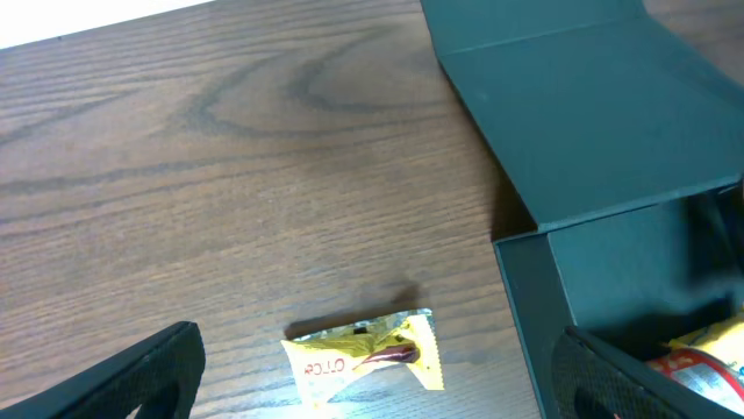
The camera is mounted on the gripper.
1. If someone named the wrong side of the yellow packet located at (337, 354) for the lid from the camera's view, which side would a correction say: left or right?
right
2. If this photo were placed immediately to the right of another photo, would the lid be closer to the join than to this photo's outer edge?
no
